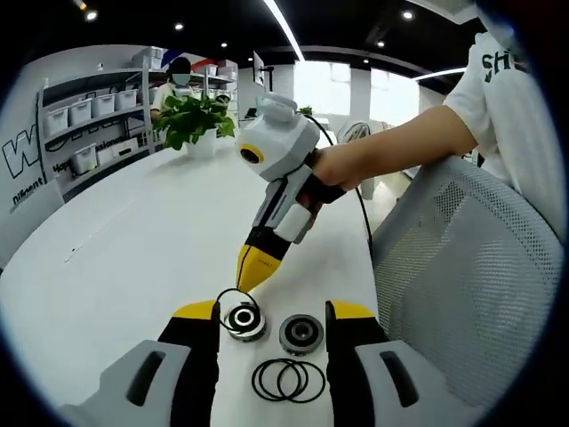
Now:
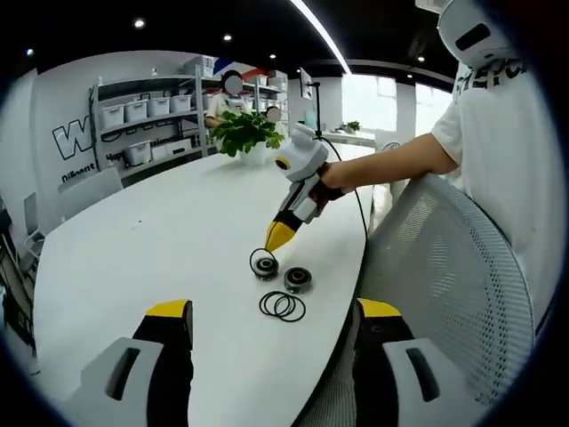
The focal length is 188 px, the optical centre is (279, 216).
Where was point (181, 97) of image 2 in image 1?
[127, 92]
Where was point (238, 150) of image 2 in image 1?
[185, 142]
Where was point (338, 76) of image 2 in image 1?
[290, 64]
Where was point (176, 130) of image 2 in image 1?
[122, 130]
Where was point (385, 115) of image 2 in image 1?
[338, 99]
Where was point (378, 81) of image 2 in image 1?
[332, 67]
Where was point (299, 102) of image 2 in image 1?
[249, 91]
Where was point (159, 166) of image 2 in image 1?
[105, 172]
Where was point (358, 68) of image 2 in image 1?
[313, 54]
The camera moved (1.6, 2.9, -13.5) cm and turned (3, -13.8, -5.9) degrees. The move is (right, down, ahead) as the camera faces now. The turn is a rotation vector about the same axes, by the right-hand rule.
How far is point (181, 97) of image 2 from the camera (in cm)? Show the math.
Match in image 1: (127, 92)
Lens distortion: too large to triangulate
Estimated depth ≈ 183.4 cm
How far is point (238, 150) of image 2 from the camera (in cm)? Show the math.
Match in image 1: (185, 142)
Lens distortion: too large to triangulate
Estimated depth ≈ 92.9 cm
